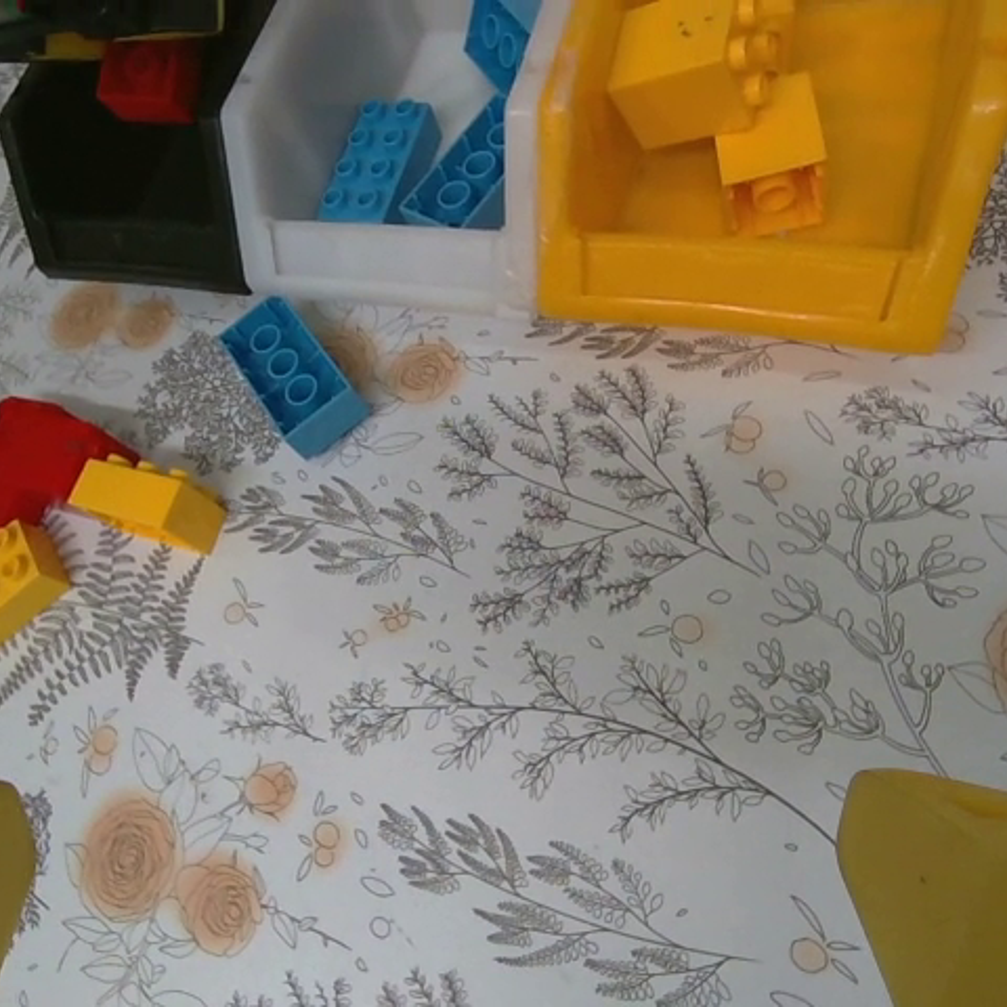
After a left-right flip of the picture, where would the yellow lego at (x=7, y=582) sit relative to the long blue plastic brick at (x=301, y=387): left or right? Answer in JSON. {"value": "right"}
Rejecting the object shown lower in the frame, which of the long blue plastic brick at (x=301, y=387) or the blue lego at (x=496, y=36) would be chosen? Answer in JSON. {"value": "the blue lego"}
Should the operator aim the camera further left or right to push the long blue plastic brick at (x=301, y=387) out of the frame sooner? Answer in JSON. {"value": "right"}
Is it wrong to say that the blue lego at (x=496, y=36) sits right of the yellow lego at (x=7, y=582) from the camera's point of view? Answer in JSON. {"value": "no"}
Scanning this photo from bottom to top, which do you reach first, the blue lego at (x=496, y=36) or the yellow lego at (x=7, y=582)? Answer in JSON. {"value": "the yellow lego"}
